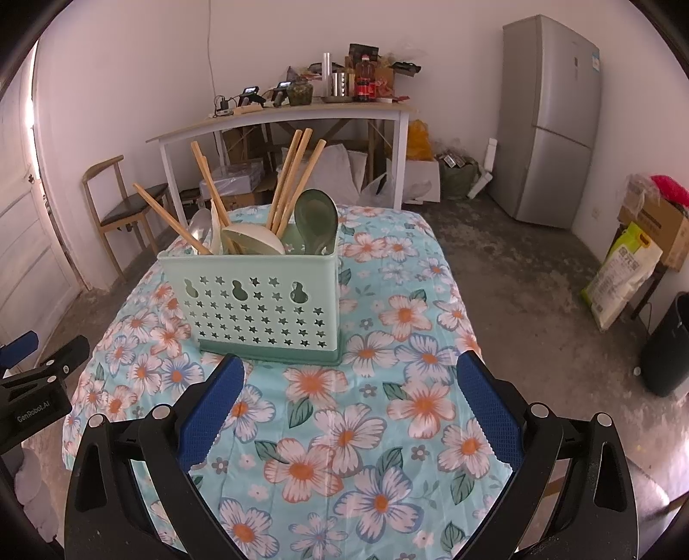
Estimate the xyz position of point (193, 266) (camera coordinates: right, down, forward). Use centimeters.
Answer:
(-14.7, -1.6, 21.3)

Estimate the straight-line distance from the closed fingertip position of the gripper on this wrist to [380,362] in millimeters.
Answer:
165

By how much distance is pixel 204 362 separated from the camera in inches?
10.46

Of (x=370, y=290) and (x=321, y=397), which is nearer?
(x=321, y=397)

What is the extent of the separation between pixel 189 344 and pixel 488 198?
2302 millimetres

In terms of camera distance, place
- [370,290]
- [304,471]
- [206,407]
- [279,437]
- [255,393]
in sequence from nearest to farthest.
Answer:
[206,407] → [304,471] → [279,437] → [255,393] → [370,290]

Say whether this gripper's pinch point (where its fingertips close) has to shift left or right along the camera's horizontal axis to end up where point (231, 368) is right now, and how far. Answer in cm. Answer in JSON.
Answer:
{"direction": "left", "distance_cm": 5.0}

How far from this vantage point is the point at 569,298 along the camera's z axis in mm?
1043

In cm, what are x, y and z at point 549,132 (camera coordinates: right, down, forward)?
(129.0, -98.7, 115.4)

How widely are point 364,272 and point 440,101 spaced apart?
1975mm

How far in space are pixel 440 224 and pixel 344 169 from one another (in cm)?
67.3

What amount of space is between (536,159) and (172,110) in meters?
2.629

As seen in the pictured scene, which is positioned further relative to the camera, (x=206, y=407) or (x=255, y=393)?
(x=255, y=393)

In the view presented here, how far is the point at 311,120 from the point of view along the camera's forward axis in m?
1.695

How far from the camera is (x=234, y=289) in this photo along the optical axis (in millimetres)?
227

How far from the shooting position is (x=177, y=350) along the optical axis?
27.6 centimetres

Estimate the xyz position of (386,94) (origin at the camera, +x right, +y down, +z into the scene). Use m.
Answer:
(0.216, -1.199, 1.358)

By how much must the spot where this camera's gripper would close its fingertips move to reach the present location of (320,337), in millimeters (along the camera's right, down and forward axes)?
(-34, 18, 135)

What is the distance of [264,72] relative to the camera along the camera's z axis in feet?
5.178

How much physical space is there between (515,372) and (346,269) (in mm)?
787

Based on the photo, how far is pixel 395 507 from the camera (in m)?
0.163

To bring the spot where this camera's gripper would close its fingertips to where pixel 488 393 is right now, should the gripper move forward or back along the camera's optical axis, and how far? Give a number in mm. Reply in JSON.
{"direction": "back", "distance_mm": 51}

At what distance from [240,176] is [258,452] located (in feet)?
4.136

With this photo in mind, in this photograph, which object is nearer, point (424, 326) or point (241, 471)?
point (241, 471)

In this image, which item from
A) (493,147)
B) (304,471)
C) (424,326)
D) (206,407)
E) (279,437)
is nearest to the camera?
(206,407)

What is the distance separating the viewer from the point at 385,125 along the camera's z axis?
5.496ft

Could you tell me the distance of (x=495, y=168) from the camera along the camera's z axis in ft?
5.823
